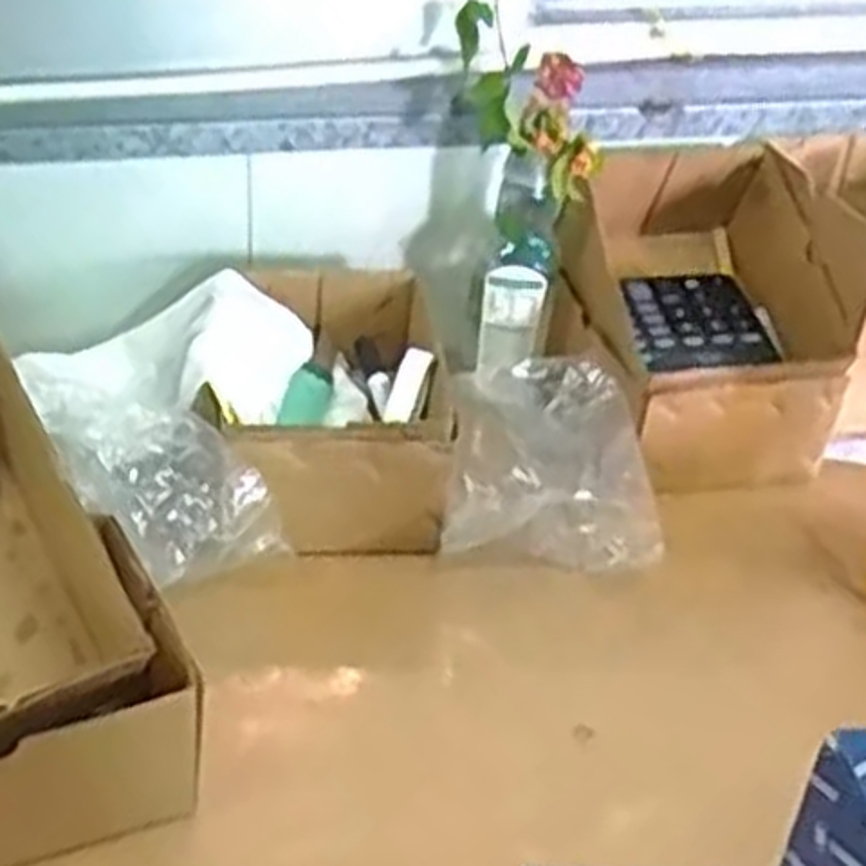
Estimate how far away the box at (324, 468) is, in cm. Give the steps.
Edge pixels: (337, 269), (337, 555)
Real size ≈ 19.9 cm
Apparent size = 555 - 269 = 286 px
Focal length ≈ 1270 px
Depth = focal length * real size / apparent size = 1270 * 19.9 / 286 = 88.4 cm
